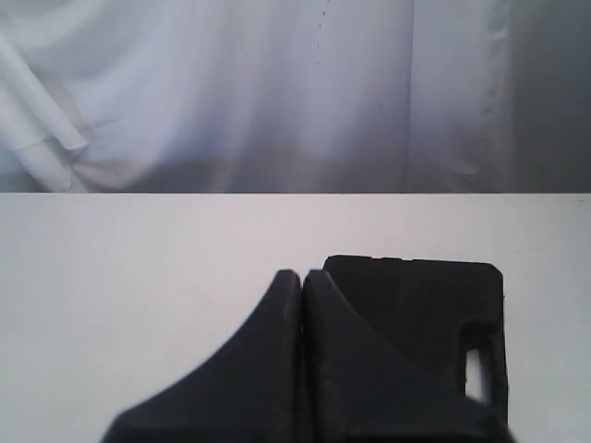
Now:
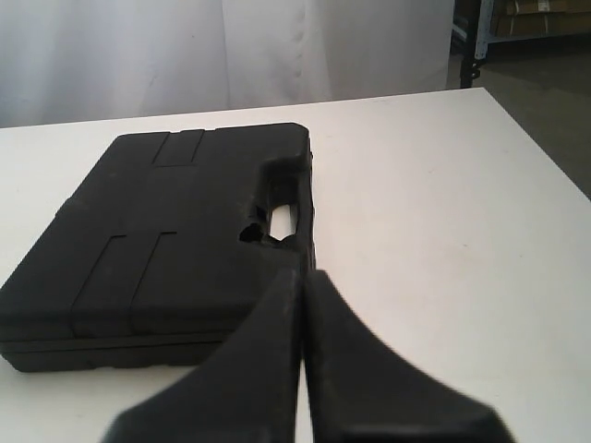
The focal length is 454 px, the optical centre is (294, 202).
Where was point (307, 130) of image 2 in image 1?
[501, 277]
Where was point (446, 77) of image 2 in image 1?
out of view
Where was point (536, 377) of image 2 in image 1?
out of view
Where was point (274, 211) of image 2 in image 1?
[465, 355]
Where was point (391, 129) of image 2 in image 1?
[587, 253]
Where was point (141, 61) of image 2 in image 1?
[329, 127]
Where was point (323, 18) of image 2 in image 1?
[517, 93]
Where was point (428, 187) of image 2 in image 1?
out of view
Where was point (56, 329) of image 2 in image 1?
out of view
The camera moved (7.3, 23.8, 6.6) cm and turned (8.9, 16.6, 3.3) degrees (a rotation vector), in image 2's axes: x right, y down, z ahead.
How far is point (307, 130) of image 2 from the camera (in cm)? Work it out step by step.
In image 1: (501, 277)
Lens distortion: small
With the camera's turn undone = (501, 277) rotated by (-8.9, -16.6, -3.3) degrees = (367, 335)
Disparity in y = 335 - 130 = 205 px
Pixels from centre = 335 - 202 = 133 px
Depth = (focal length * move down - pixels from centre * move ahead) / disparity = (454 * 23.8 - 133 * 6.6) / 205 = (10805.2 - 877.8) / 205 = 9927.4 / 205 = 48.4 cm
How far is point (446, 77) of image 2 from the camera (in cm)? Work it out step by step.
In image 1: out of view, so can't triangulate
Estimated depth ≈ 87.1 cm
